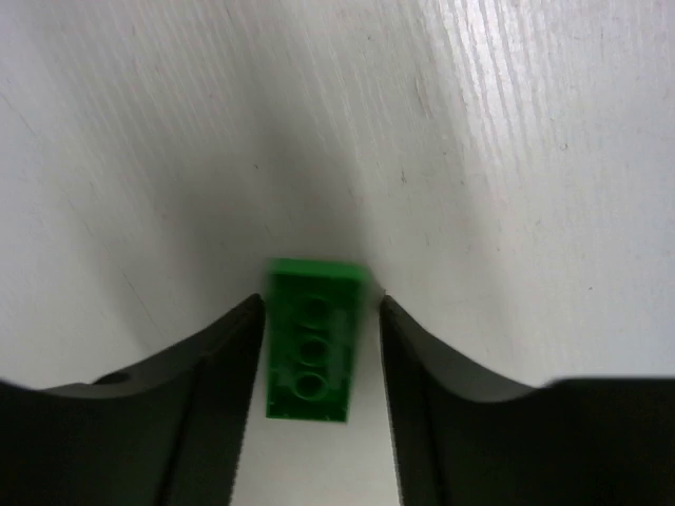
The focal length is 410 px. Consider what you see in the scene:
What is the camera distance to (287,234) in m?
0.139

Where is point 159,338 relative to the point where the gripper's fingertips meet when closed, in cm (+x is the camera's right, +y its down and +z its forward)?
(-6.2, 1.4, 0.9)

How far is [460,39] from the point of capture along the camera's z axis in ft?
0.375

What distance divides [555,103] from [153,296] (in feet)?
0.484

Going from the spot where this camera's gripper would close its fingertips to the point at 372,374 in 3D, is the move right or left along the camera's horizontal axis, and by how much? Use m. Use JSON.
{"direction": "right", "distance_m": 0.020}

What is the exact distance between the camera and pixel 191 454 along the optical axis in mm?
77

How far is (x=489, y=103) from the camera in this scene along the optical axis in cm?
12.1

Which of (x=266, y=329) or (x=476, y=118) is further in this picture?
(x=266, y=329)

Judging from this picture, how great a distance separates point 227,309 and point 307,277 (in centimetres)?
3.7

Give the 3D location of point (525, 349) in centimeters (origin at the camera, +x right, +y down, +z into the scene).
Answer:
(7.3, 3.5, 15.9)

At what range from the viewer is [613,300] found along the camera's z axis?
0.149 metres

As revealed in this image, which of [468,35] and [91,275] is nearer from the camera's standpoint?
[468,35]

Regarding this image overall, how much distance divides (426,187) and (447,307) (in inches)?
1.82

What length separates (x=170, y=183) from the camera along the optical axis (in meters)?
0.133

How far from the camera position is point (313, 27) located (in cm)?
11.3

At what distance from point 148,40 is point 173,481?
0.112 metres

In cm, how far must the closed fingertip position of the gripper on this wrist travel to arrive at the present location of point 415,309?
3.5

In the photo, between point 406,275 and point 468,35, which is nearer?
point 468,35

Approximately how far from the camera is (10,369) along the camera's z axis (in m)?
0.165

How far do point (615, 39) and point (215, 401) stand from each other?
0.142 m

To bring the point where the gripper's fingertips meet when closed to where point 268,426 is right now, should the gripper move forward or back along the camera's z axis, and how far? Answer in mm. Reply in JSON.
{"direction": "forward", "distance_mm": 27}

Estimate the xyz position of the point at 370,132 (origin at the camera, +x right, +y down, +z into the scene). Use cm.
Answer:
(1.0, -3.8, 12.5)

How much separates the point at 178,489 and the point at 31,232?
4.40 inches

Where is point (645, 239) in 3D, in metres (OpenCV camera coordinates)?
(0.105, -0.007, 0.139)

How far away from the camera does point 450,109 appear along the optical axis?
122mm
